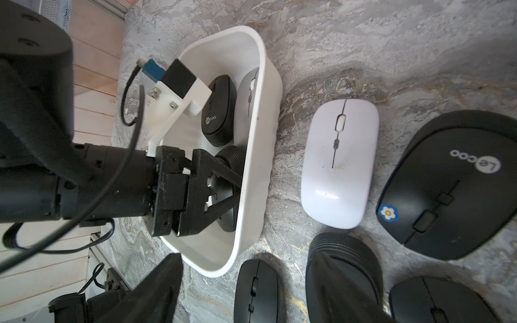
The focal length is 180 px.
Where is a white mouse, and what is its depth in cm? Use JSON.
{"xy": [339, 162], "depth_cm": 15.7}
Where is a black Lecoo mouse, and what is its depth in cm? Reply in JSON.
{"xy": [219, 112], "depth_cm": 24.2}
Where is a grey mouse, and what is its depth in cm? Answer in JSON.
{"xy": [247, 101], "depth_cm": 22.1}
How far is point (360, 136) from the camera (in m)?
0.151
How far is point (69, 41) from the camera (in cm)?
8.7
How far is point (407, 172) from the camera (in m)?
0.130
